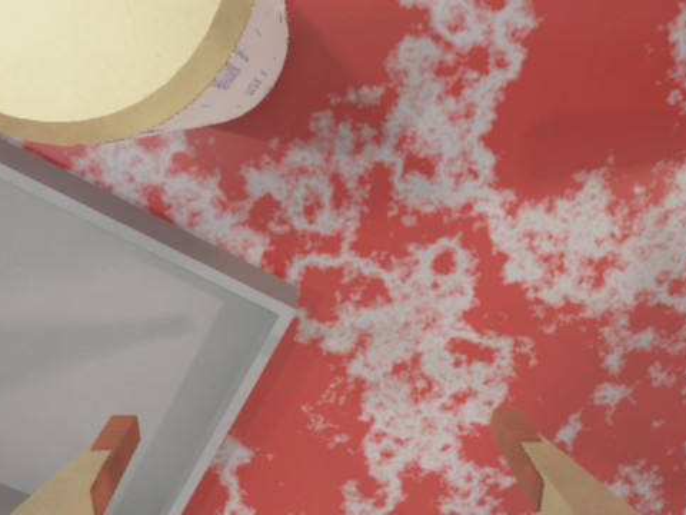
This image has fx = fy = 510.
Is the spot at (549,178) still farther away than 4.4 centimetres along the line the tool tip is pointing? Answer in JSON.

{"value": true}

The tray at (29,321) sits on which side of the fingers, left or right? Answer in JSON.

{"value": "left"}

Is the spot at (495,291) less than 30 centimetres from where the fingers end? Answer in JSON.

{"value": true}

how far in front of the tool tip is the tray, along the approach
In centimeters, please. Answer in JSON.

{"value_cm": 9.1}

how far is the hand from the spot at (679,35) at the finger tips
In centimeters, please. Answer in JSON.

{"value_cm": 19.6}

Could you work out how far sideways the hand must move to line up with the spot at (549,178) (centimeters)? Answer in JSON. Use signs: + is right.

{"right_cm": 9.6}

